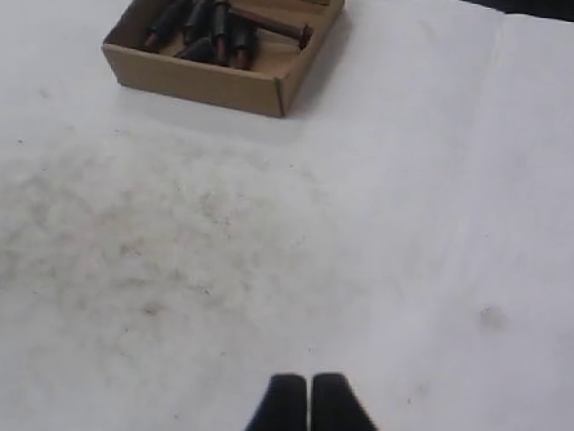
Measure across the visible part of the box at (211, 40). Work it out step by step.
Real size ≈ 18.0 cm
Opposite edges: (103, 40), (325, 40)
Size in the image = 325 - 103 = 222 px
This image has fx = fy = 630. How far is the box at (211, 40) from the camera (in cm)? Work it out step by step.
Depth = focal length · real size / size in the image = 630 · 18.0 / 222 = 51.1 cm
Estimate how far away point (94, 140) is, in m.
0.497
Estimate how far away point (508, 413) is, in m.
0.350
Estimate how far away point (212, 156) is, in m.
0.479
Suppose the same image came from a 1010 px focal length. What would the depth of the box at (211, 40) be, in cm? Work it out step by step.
Depth = focal length · real size / size in the image = 1010 · 18.0 / 222 = 81.9 cm
